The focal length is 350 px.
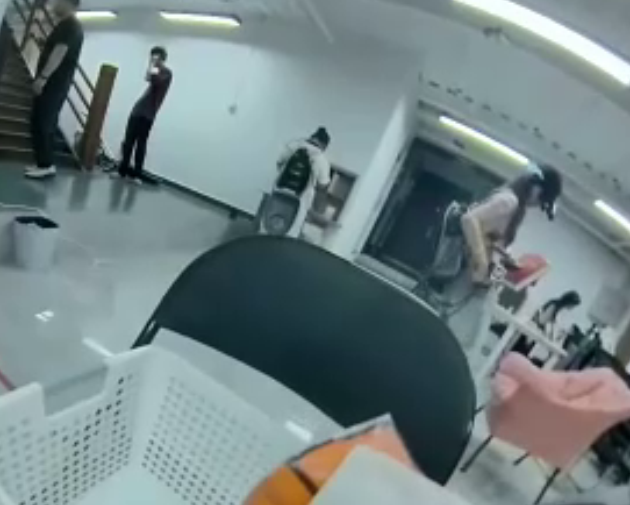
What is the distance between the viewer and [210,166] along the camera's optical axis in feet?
15.09

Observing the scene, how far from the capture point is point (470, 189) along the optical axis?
242.33 inches

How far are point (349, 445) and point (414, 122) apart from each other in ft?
19.48

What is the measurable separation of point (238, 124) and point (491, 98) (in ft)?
9.93

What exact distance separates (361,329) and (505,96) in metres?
4.54

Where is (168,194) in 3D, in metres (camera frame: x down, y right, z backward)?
(-0.837, -1.861, -4.484)

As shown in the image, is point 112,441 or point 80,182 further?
point 80,182

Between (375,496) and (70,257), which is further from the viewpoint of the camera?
(70,257)

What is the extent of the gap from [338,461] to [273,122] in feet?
15.15

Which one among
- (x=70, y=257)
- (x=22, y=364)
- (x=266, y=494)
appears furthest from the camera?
(x=70, y=257)

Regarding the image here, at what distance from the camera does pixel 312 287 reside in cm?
45.4

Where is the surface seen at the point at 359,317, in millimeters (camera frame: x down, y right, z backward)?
(78, 56, -436)

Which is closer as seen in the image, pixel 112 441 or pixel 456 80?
pixel 112 441

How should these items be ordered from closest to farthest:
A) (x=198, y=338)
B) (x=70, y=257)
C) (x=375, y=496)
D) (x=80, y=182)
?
(x=375, y=496)
(x=198, y=338)
(x=70, y=257)
(x=80, y=182)

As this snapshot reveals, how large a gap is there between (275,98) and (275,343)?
4465 millimetres

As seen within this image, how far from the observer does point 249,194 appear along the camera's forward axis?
448.6 cm

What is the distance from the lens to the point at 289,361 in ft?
1.40

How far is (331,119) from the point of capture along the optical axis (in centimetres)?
426.0

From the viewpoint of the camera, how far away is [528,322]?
3.07 metres

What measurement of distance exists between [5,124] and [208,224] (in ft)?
8.28

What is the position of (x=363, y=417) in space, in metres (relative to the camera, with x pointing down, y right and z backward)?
(0.192, 0.065, -0.390)

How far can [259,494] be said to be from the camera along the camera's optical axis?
14.2cm

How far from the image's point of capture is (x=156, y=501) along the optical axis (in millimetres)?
347
